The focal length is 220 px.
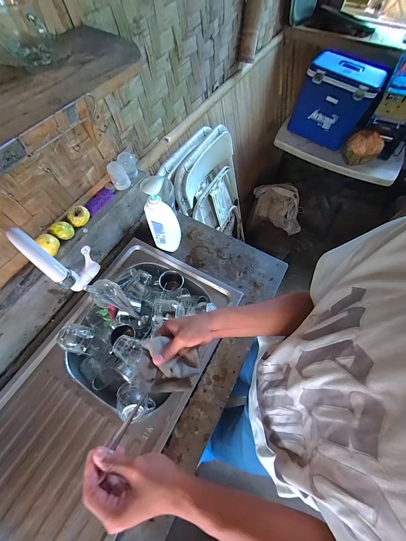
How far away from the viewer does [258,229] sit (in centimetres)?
150.4

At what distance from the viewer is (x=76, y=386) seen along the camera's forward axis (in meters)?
0.546

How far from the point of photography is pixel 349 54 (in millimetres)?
1203

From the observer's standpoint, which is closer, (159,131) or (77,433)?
(77,433)

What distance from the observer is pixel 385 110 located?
1.172 meters

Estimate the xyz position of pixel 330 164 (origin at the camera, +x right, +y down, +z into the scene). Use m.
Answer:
(0.779, -0.647, 1.348)

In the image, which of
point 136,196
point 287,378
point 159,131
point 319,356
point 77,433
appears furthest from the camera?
point 159,131

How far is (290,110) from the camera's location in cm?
148.3

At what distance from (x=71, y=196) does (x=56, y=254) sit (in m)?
0.170

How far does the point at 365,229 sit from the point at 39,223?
7.472ft

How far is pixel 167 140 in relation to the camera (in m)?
0.824

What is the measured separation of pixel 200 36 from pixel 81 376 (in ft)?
3.908

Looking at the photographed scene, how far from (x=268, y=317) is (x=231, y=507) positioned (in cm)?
28.0

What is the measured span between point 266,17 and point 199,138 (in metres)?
0.841

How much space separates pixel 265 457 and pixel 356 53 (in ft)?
6.239

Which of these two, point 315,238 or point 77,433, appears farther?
point 315,238

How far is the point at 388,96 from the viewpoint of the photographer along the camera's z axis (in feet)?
3.682

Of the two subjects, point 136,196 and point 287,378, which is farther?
point 136,196

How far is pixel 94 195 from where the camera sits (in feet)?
2.125

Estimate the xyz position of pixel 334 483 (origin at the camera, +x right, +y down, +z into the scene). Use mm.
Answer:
(132, 214, 222)

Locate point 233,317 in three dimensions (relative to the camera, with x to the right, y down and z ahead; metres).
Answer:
(0.059, 0.091, 0.425)

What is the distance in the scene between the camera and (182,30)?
72.3 cm

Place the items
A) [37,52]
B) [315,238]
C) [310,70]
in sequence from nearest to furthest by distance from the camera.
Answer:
[37,52] → [310,70] → [315,238]
